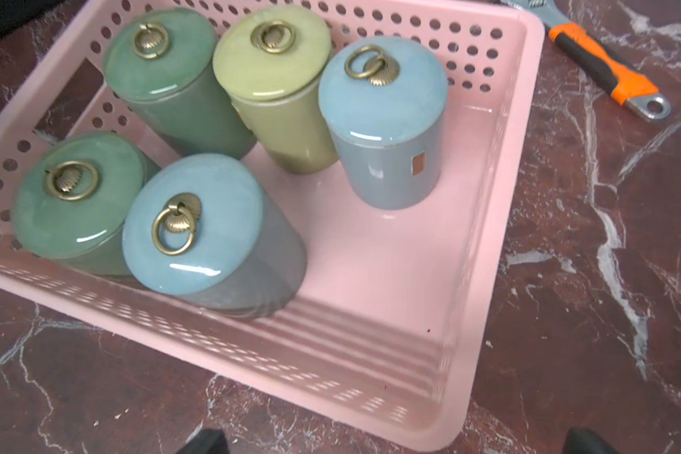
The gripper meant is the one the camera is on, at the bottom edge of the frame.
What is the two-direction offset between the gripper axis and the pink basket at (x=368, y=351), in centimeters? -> left by 1.9 centimeters, then down by 8.6 centimeters
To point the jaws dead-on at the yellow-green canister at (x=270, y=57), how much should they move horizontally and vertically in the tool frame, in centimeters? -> left by 7.9 centimeters, then up by 8.6 centimeters
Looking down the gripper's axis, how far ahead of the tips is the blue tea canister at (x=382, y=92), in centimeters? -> ~15.9 centimeters
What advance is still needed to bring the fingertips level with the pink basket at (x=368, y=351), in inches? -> ~5.1 inches
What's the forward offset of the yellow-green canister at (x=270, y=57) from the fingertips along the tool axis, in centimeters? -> ~18.4 centimeters
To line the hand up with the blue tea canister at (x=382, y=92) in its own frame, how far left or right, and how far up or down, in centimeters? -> left by 0.8 centimeters, then up by 6.9 centimeters
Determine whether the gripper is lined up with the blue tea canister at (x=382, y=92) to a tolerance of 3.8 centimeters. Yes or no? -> no
